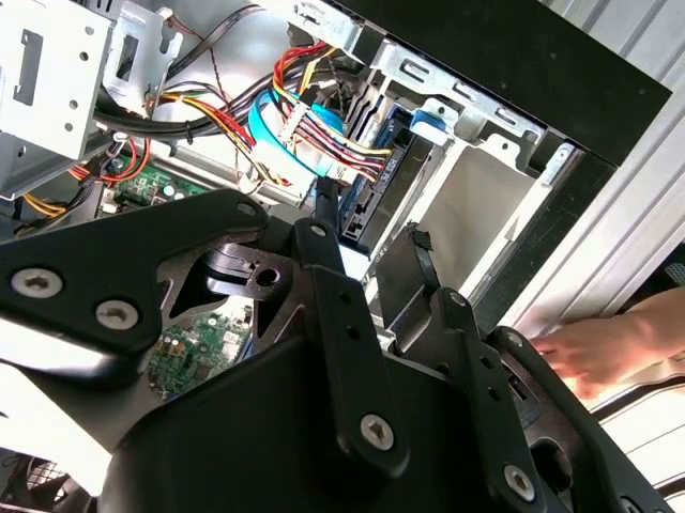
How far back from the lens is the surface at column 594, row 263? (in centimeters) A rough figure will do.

Approximately 43cm.

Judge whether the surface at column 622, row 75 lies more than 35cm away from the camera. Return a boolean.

false

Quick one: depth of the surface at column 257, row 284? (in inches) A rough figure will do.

Depth: 5in.

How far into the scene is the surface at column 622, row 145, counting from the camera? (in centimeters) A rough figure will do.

Roughly 19cm.

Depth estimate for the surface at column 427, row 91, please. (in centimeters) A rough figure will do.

Approximately 18cm.

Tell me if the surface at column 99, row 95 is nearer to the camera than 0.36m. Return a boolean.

true

